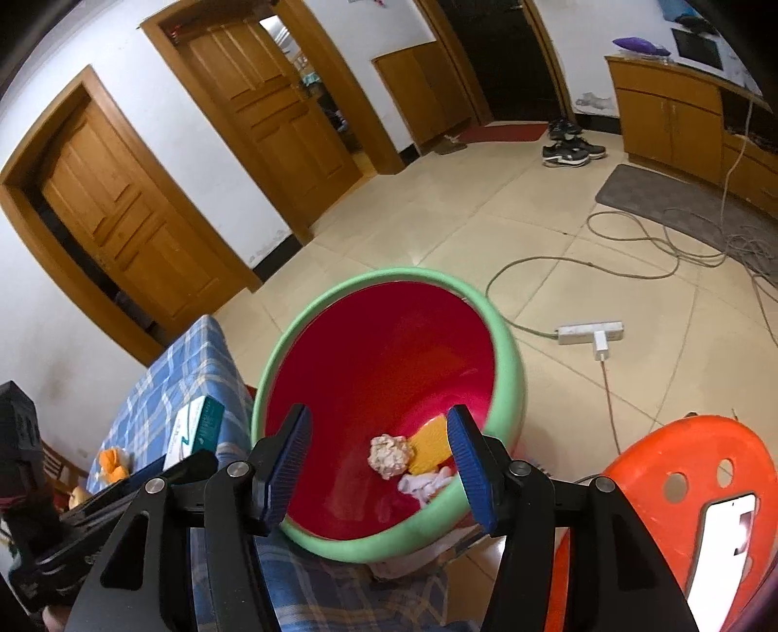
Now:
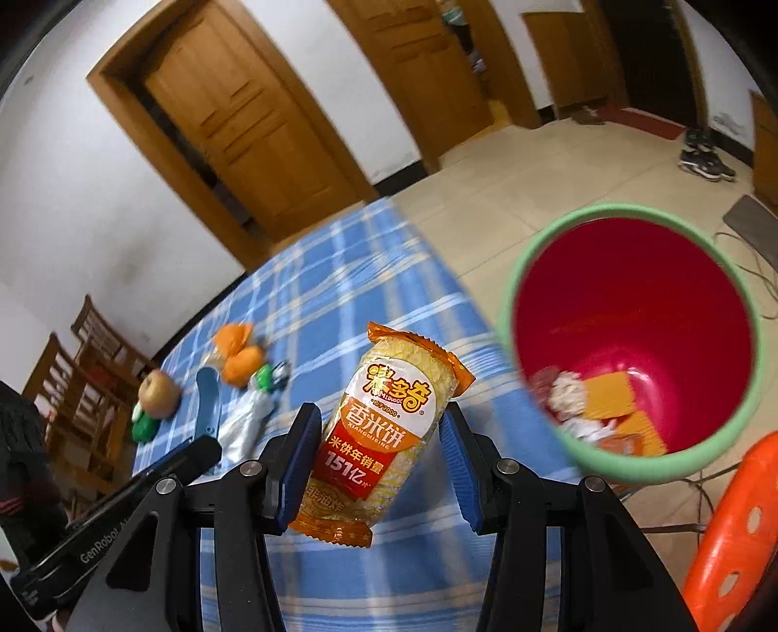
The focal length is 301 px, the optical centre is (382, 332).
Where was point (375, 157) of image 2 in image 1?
[249, 242]
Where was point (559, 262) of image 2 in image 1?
[310, 353]
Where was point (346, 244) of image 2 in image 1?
[173, 368]
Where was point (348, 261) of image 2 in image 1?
[169, 387]
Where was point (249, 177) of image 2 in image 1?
[143, 280]
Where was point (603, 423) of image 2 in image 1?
[437, 471]
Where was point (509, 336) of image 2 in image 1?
[254, 437]
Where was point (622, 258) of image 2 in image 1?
[380, 325]
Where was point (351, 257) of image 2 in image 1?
[171, 383]
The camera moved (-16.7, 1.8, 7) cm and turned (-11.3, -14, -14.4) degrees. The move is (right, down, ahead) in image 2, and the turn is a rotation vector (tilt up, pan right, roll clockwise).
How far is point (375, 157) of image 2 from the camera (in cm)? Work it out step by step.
Same point in image 1: (249, 242)
Lens distortion: too large to triangulate
Depth by eye: about 156.3 cm
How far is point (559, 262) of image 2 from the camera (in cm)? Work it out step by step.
Same point in image 1: (310, 353)
Lens distortion: too large to triangulate
Depth by eye: about 25.0 cm
